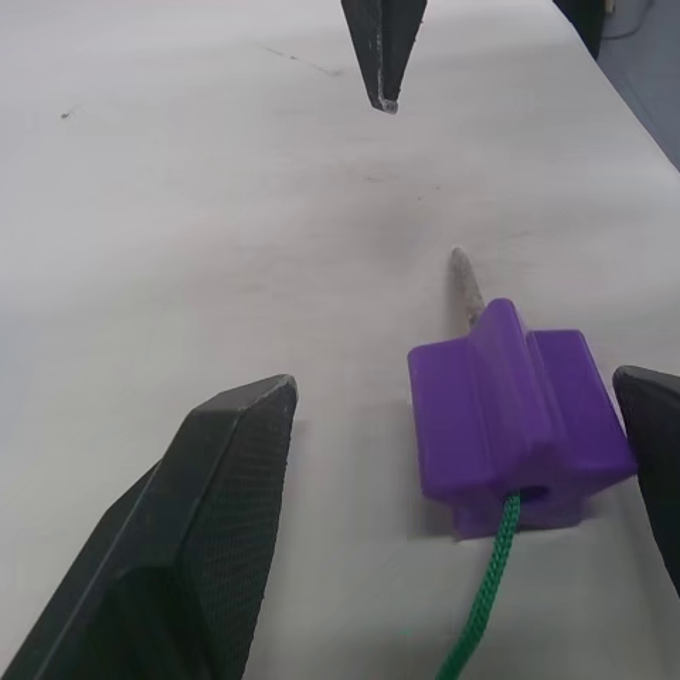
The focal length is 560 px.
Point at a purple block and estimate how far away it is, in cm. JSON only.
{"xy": [512, 404], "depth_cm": 8.0}
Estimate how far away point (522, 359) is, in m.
0.083
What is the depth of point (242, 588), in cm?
7.3
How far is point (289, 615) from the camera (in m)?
0.089
